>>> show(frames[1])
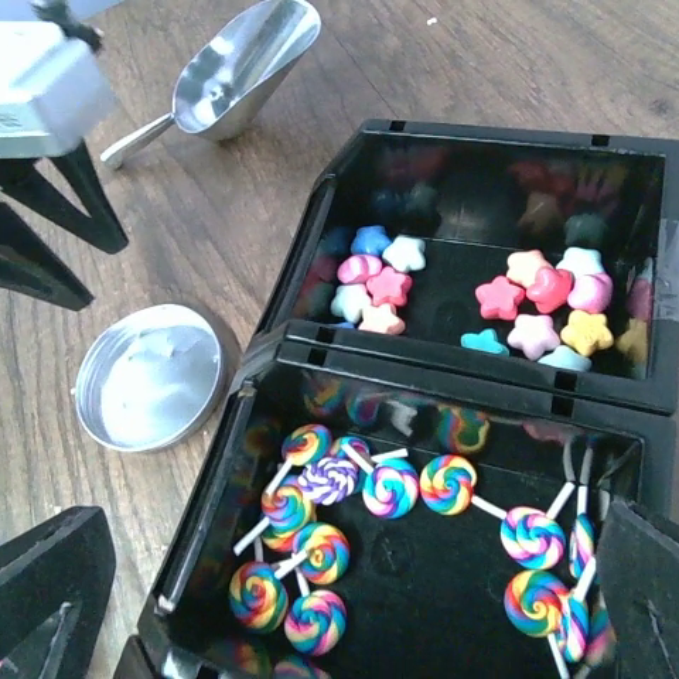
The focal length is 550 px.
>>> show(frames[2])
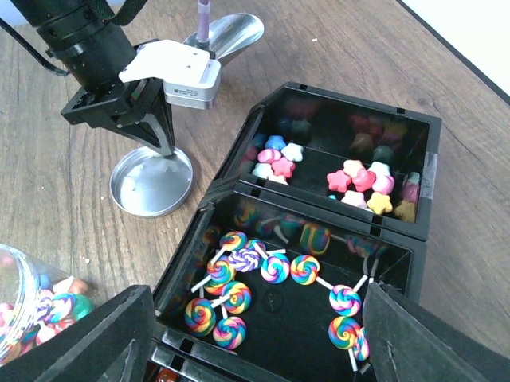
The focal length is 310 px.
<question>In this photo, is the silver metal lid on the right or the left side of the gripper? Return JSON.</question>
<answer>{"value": "left"}</answer>
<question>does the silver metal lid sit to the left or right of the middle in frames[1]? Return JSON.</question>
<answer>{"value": "left"}</answer>
